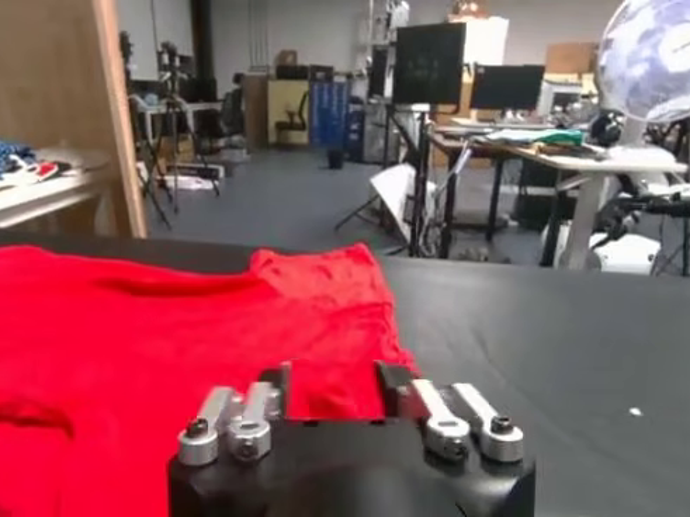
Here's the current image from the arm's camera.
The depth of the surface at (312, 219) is 367.6 cm.
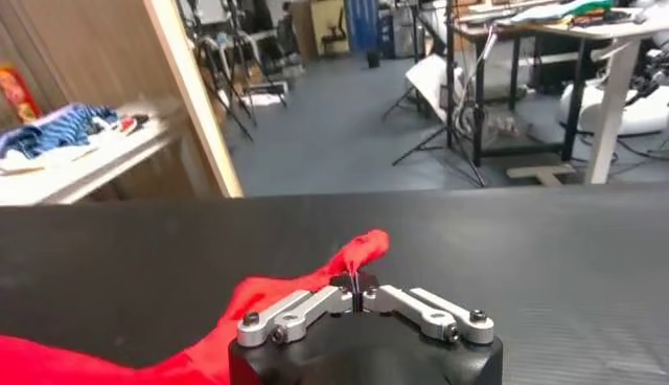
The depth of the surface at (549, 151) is 204.8 cm.
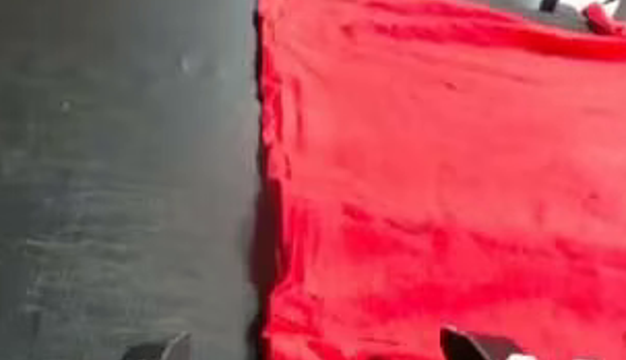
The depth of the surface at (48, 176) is 29.0 cm.
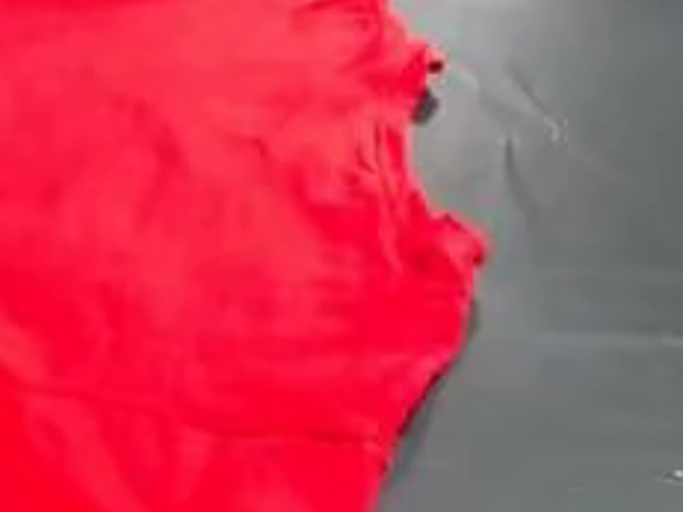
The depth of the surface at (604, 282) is 38.1 cm.
